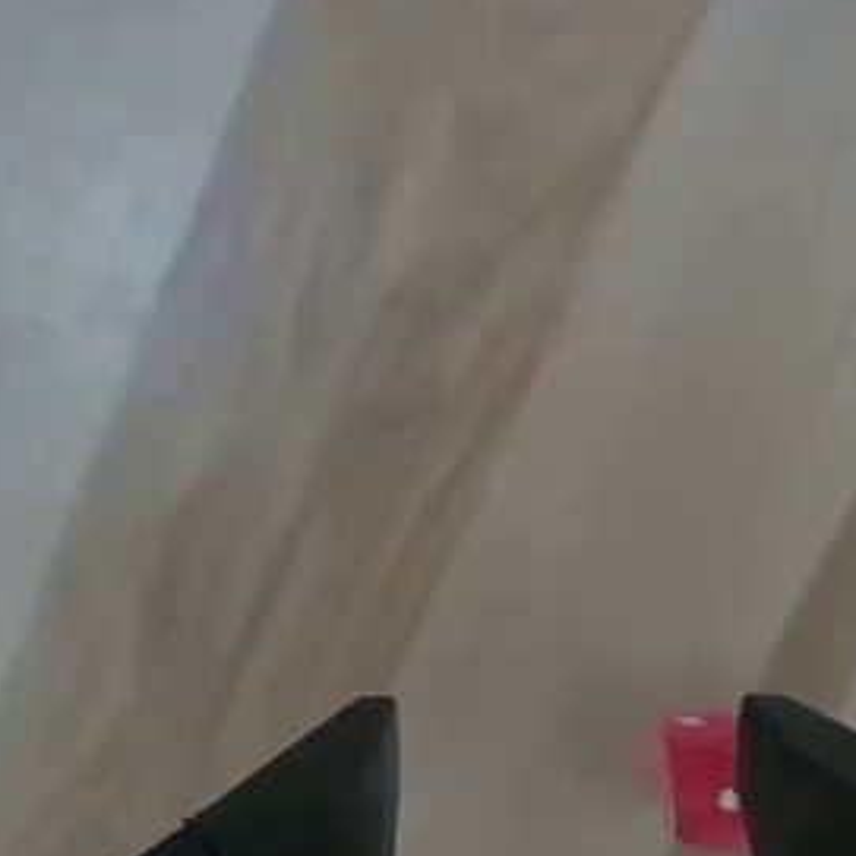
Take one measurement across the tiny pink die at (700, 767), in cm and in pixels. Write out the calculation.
Actual size: about 1.9 cm
Edges: (695, 716), (708, 848)
Size in the image = sqrt((708 - 695)^2 + (848 - 716)^2) = 133 px
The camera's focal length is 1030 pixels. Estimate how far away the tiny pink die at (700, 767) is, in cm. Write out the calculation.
Depth = focal length * actual size / size in the image = 1030 * 1.9 / 133 = 14.7 cm
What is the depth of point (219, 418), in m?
0.128
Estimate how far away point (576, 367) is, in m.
0.127
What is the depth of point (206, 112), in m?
0.121
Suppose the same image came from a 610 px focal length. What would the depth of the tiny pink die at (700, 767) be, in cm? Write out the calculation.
Depth = focal length * actual size / size in the image = 610 * 1.9 / 133 = 8.7 cm
